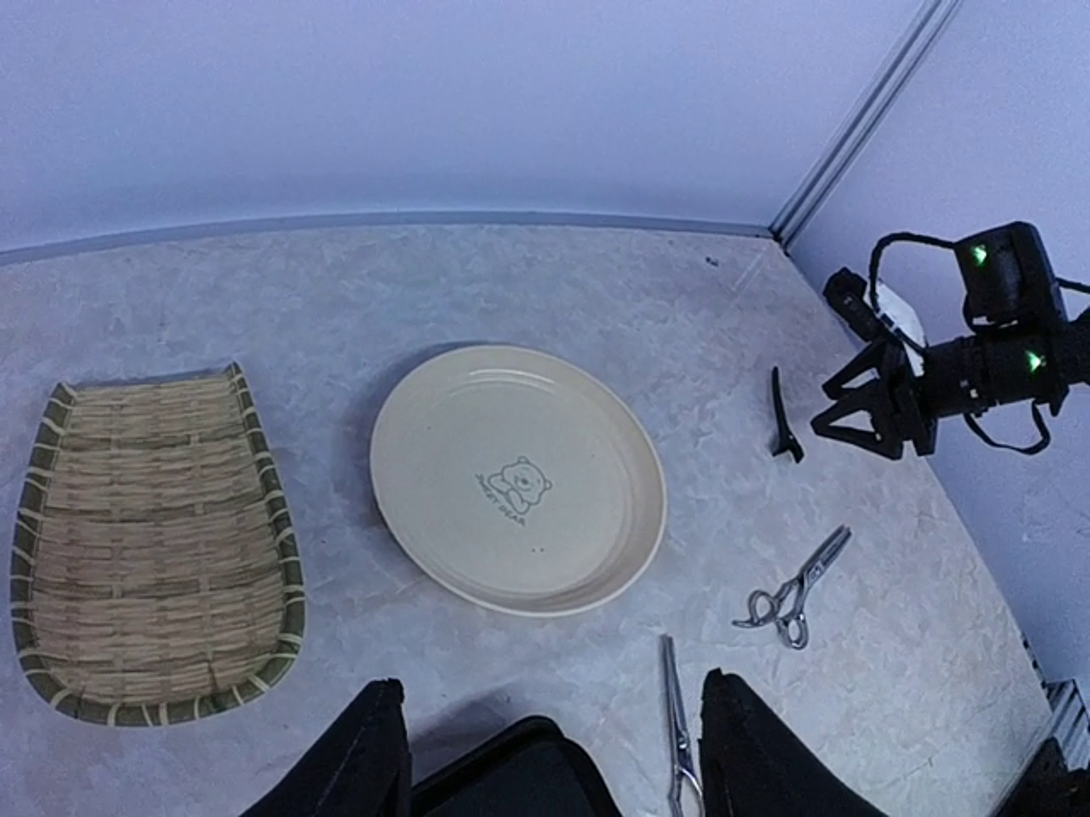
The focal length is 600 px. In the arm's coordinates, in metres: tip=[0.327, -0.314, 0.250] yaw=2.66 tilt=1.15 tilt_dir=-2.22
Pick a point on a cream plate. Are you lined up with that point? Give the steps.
Cream plate: at (520, 485)
Going straight down, the gripper lands at: (396, 773)
Offset right in the image ≈ 0.065 m
Offset up in the image ≈ 0.189 m
Image right, in the arm's axes = (cos(yaw), sin(yaw)) = (cos(2.66), sin(2.66)) = (-0.886, 0.463)
Image up, in the arm's axes = (-sin(yaw), cos(yaw)) = (-0.463, -0.886)
Move = offset right × image right + offset up × image up = 0.065 × (-0.886, 0.463) + 0.189 × (-0.463, -0.886) = (-0.145, -0.137) m
New position = tip + move = (0.327, -0.314) + (-0.145, -0.137) = (0.182, -0.451) m
Distance to move = √((-0.145)² + (-0.137)²) = 0.199 m
Lined up (within 0.02 m)? 0.199 ≥ 0.02, so no
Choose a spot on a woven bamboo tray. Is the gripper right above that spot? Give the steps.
Woven bamboo tray: at (157, 571)
Going straight down, the gripper lands at: (396, 773)
Offset right in the image ≈ -0.149 m
Offset up in the image ≈ 0.088 m
Image right, in the arm's axes = (cos(yaw), sin(yaw)) = (cos(2.66), sin(2.66)) = (-0.886, 0.463)
Image up, in the arm's axes = (-sin(yaw), cos(yaw)) = (-0.463, -0.886)
Move = offset right × image right + offset up × image up = -0.149 × (-0.886, 0.463) + 0.088 × (-0.463, -0.886) = (0.091, -0.147) m
New position = tip + move = (0.327, -0.314) + (0.091, -0.147) = (0.418, -0.461) m
Distance to move = √(0.091² + (-0.147)²) = 0.173 m
Lined up (within 0.02 m)? 0.173 ≥ 0.02, so no
